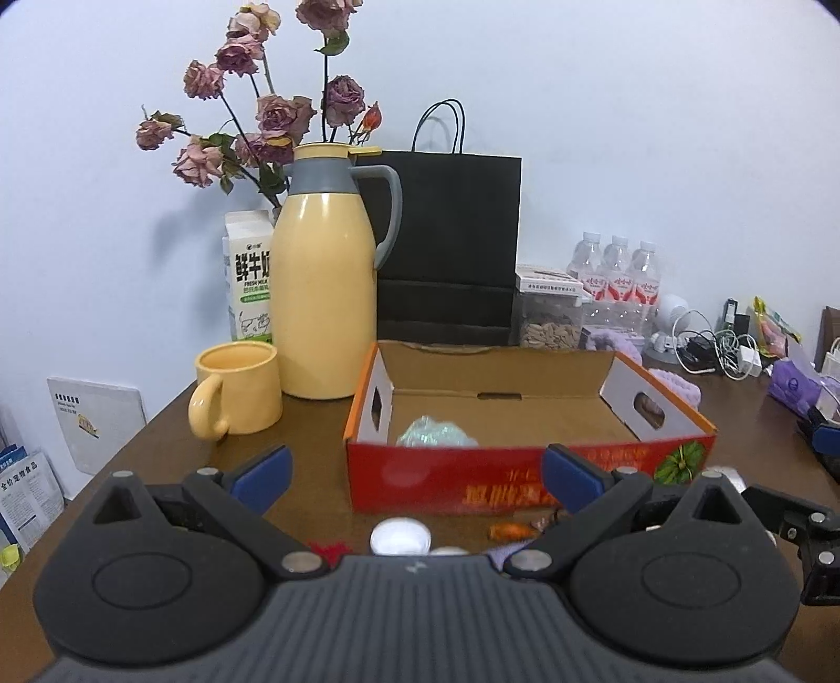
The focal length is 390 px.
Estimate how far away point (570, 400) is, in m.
0.492
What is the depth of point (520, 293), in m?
0.559
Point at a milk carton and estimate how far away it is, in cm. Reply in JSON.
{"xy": [246, 240], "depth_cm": 49.8}
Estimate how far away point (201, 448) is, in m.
0.351
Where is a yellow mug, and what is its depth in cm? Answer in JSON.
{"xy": [237, 394], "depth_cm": 36.7}
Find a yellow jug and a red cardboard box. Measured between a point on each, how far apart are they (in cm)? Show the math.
Yellow jug: at (328, 259), depth ≈ 42.3 cm
Red cardboard box: at (517, 402), depth ≈ 48.6 cm
Difference in the image plane ≈ 28.2 cm
Depth difference = 48.6 − 42.3 = 6.3 cm
Straight-line distance = √(difference in the image plane² + depth difference²) = √(28.2² + 6.3²) = 28.9 cm
